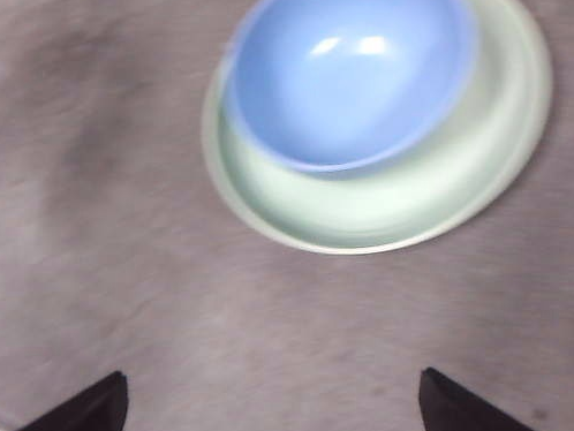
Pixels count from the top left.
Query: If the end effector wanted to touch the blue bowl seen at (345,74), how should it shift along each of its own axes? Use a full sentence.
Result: Move the gripper 4.8 cm right, 6.3 cm up and 27.0 cm forward.
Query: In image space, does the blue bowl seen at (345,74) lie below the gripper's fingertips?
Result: No.
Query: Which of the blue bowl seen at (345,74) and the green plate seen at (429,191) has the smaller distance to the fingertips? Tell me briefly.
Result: The answer is the green plate.
